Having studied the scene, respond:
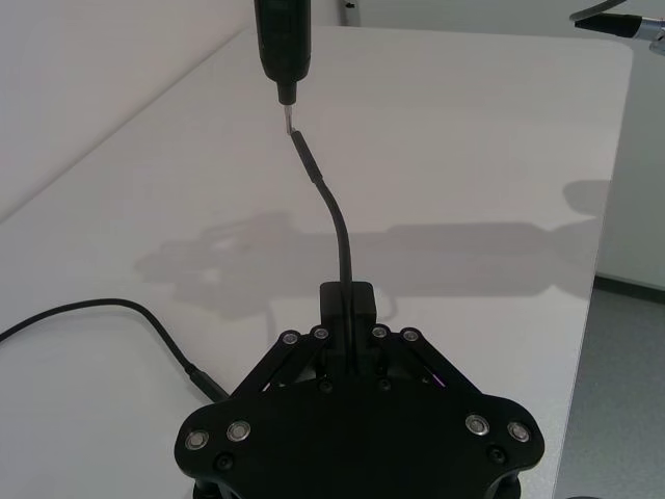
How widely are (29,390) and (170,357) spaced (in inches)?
3.60

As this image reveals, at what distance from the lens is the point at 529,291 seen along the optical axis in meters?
0.264

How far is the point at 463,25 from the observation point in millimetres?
770

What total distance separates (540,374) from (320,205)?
204mm

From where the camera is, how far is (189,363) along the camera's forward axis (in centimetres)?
25.8

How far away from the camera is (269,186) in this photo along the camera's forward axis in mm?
373

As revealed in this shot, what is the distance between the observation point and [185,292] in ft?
0.987

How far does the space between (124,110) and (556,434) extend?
1.790 feet

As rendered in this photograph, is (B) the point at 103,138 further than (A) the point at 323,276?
Yes

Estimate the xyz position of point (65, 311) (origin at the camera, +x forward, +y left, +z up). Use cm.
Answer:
(30.1, 19.7, -4.5)

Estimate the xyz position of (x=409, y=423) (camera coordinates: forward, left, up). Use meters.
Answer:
(0.097, -0.019, -0.041)

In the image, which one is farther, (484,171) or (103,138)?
(103,138)

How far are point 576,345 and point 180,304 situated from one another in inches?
10.18

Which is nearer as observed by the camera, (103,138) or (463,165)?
(463,165)

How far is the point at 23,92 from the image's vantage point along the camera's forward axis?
389mm

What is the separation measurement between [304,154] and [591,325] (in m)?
1.070

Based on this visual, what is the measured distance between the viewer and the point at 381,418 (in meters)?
0.099

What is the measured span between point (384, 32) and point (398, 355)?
1.819 feet

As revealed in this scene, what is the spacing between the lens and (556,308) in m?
0.253

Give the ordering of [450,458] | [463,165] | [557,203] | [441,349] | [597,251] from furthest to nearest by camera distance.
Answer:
[463,165] > [557,203] > [597,251] > [441,349] > [450,458]

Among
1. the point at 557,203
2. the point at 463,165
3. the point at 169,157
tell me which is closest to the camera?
the point at 557,203

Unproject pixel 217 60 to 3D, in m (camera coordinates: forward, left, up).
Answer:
(0.584, 0.164, 0.273)

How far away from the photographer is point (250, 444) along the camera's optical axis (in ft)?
0.306
